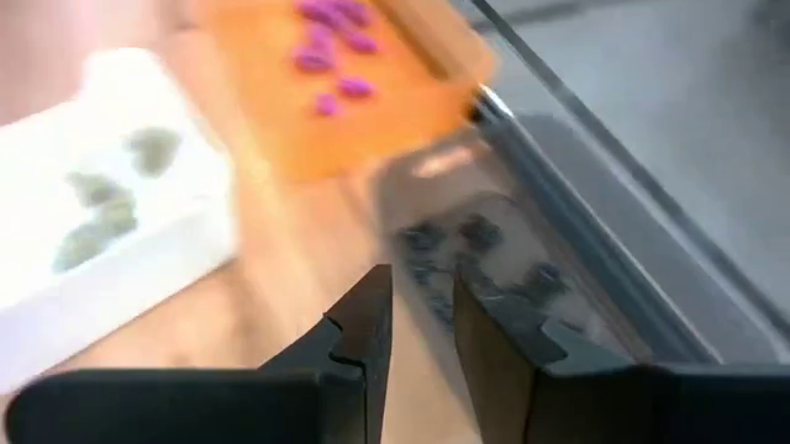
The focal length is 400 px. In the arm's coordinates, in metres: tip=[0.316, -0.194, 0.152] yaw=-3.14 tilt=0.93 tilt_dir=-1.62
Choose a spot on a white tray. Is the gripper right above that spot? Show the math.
White tray: pixel (62, 307)
Where the gripper would land: (392, 392)
Gap right in the picture ≈ -0.164 m
Gap up in the picture ≈ 0.024 m
Picture right, in the arm's axes = (cos(yaw), sin(yaw)) = (cos(-3.14), sin(-3.14)) = (-1.000, -0.002)
Picture up, in the arm's axes = (-sin(yaw), cos(yaw)) = (0.002, -1.000)
Move = gap right * picture right + gap up * picture up = -0.164 * (-1.000, -0.002) + 0.024 * (0.002, -1.000) = (0.164, -0.024) m
New position = tip + move = (0.316, -0.194) + (0.164, -0.024) = (0.480, -0.218) m
Length of the move = sqrt(0.164^2 + (-0.024)^2) = 0.166 m
Lined up (within 0.02 m)? 0.166 >= 0.02, so no
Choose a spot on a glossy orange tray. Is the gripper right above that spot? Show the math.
Glossy orange tray: pixel (432, 63)
Where the gripper would land: (392, 392)
Gap right in the picture ≈ 0.035 m
Gap up in the picture ≈ 0.290 m
Picture right, in the arm's axes = (cos(yaw), sin(yaw)) = (cos(-3.14), sin(-3.14)) = (-1.000, -0.002)
Picture up, in the arm's axes = (-sin(yaw), cos(yaw)) = (0.002, -1.000)
Move = gap right * picture right + gap up * picture up = 0.035 * (-1.000, -0.002) + 0.290 * (0.002, -1.000) = (-0.034, -0.290) m
New position = tip + move = (0.316, -0.194) + (-0.034, -0.290) = (0.282, -0.484) m
Length of the move = sqrt((-0.034)^2 + (-0.290)^2) = 0.292 m
Lined up (within 0.02 m)? 0.292 >= 0.02, so no
